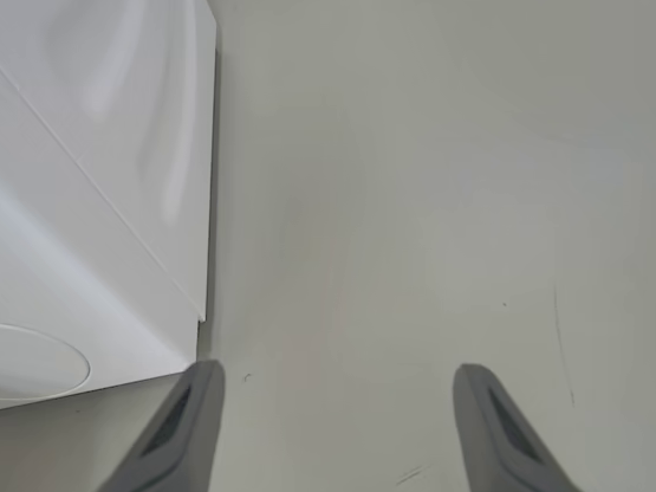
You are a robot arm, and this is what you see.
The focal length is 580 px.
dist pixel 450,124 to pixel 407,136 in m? approximately 0.036 m
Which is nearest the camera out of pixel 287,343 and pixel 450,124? pixel 287,343
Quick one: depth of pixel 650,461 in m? approximately 0.301 m
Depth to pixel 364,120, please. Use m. approximately 0.520 m
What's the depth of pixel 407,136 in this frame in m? approximately 0.493 m
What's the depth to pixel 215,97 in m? approximately 0.595 m
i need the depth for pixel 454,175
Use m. approximately 0.455 m
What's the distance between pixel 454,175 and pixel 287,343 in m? approximately 0.181 m
